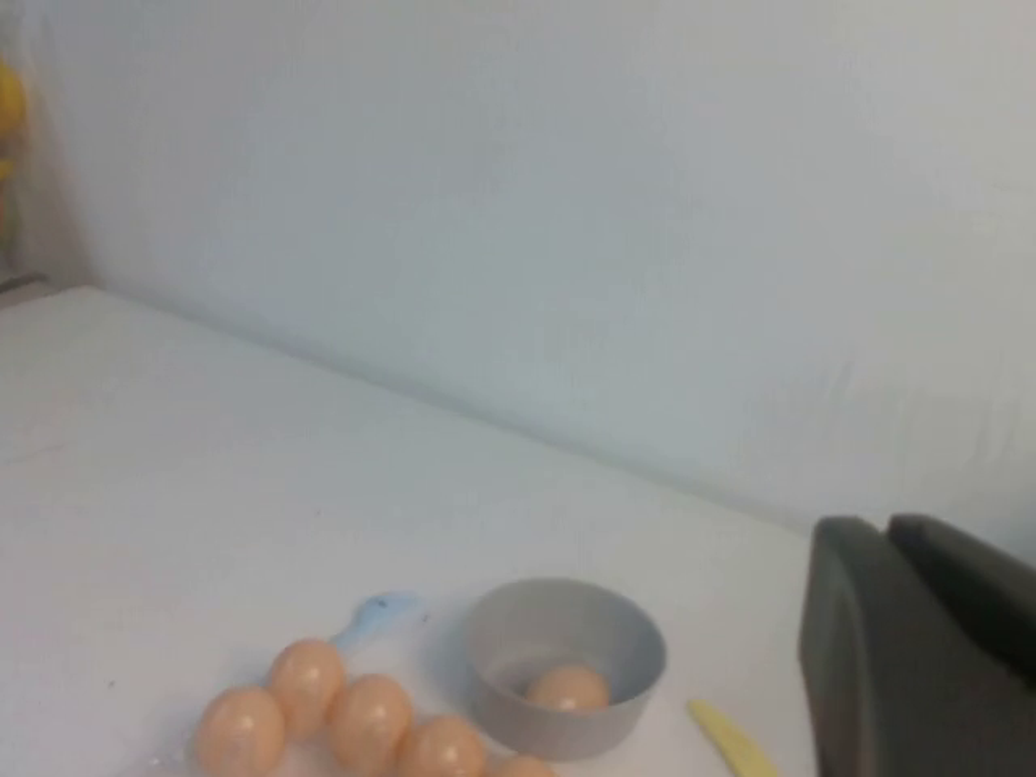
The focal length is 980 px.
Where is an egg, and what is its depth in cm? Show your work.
Location: (238, 740)
Edges: (196, 731), (284, 731)
Apparent span = 284 - 196 = 88 px
Actual span ≈ 4.2 cm
Depth = focal length · actual span / apparent span = 980 · 4.2 / 88 = 46.8 cm
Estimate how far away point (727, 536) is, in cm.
78.5
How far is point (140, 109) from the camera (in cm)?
103.5
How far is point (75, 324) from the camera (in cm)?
110.0
